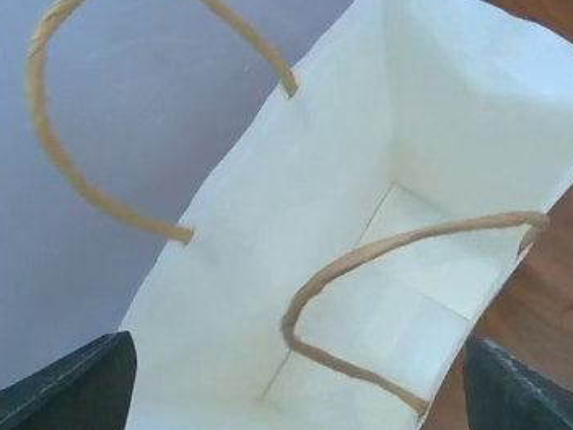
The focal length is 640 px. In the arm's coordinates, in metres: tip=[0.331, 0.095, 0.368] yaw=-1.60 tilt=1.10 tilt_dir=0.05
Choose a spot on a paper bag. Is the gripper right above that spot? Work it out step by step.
Paper bag: at (311, 414)
Where the gripper would land: (381, 395)
Gap right in the picture ~ -0.055 m
Gap up in the picture ~ -0.016 m
Picture right, in the arm's axes = (cos(yaw), sin(yaw)) = (cos(-1.60), sin(-1.60)) = (-0.029, -1.000)
Picture up, in the arm's axes = (-sin(yaw), cos(yaw)) = (1.000, -0.029)
Move = gap right * picture right + gap up * picture up = -0.055 * (-0.029, -1.000) + (-0.016) * (1.000, -0.029) = (-0.014, 0.055) m
Goal = tip + move = (0.331, 0.095) + (-0.014, 0.055) = (0.317, 0.150) m
Length of the move = sqrt((-0.014)**2 + 0.055**2) = 0.057 m
Lined up (within 0.02 m)? 0.057 >= 0.02, so no
